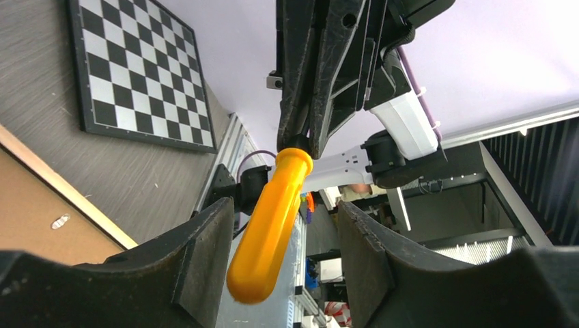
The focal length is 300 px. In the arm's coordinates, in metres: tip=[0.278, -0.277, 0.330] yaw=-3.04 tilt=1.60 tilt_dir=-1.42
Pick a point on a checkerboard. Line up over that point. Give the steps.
Checkerboard: at (143, 96)
Going straight down, the gripper lands: left of the image
Gap right in the image ≈ 0.040 m
Gap up in the image ≈ 0.337 m
Image right, in the arm's axes = (cos(yaw), sin(yaw)) = (cos(-3.04), sin(-3.04)) = (-0.995, -0.101)
Image up, in the arm's axes = (-sin(yaw), cos(yaw)) = (0.101, -0.995)
Move = gap right × image right + gap up × image up = 0.040 × (-0.995, -0.101) + 0.337 × (0.101, -0.995) = (-0.006, -0.339) m
Goal = tip + move = (0.278, -0.277) + (-0.006, -0.339) = (0.272, -0.616) m
Length of the move = √((-0.006)² + (-0.339)²) = 0.339 m
Lined up already (within 0.02 m)? 0.339 ≥ 0.02, so no
